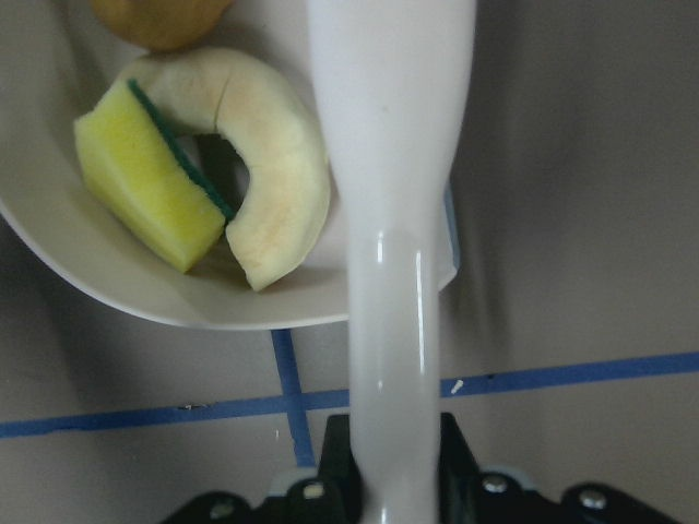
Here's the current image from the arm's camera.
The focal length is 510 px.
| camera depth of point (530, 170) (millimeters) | 218 |
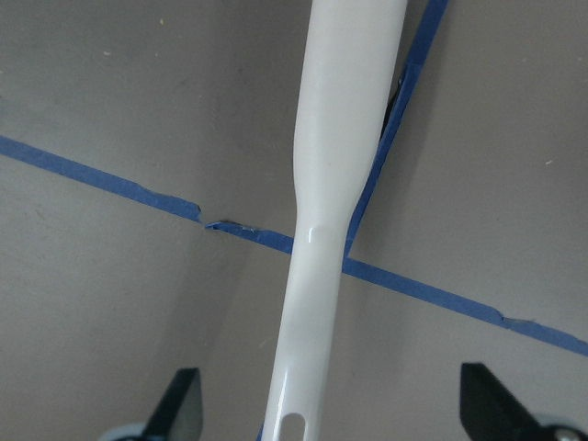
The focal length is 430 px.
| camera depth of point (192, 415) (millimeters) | 133 |
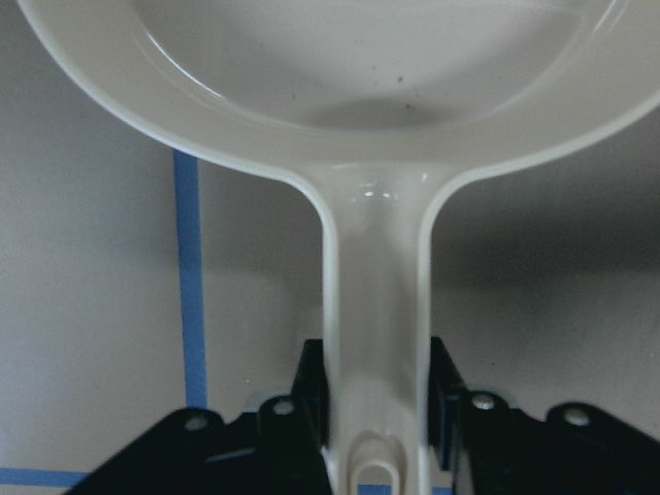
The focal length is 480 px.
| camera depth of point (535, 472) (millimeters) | 77 |
